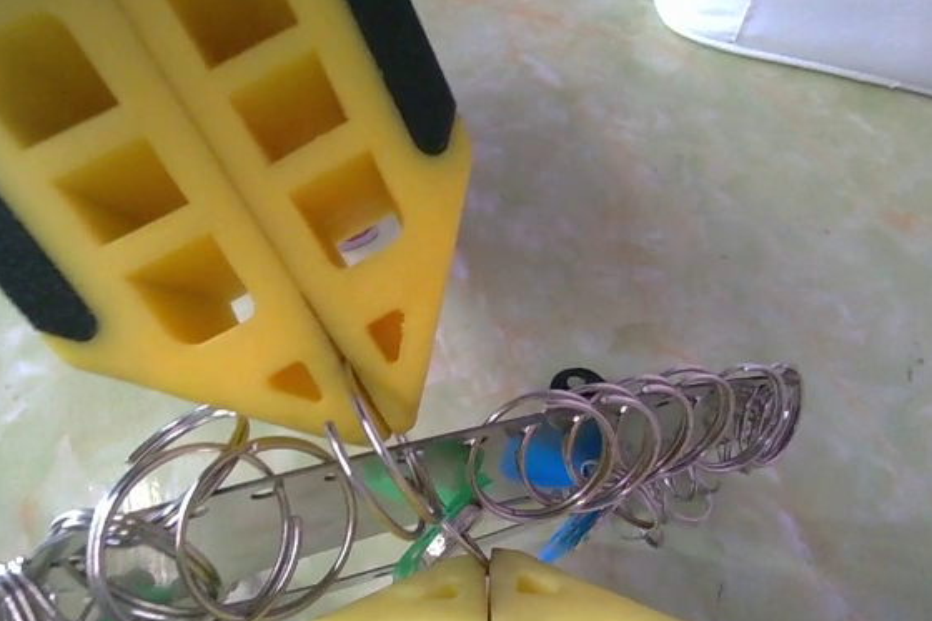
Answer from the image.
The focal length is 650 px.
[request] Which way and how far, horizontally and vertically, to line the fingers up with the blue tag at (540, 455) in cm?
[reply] 1 cm right, 0 cm up
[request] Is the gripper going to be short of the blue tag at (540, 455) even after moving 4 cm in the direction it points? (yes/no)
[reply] no
